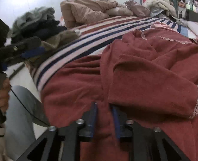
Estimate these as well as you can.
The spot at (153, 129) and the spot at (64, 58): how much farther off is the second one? approx. 8.2 inches
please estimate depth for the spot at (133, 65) approx. 4.2 inches
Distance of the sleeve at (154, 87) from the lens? approx. 3.6 inches
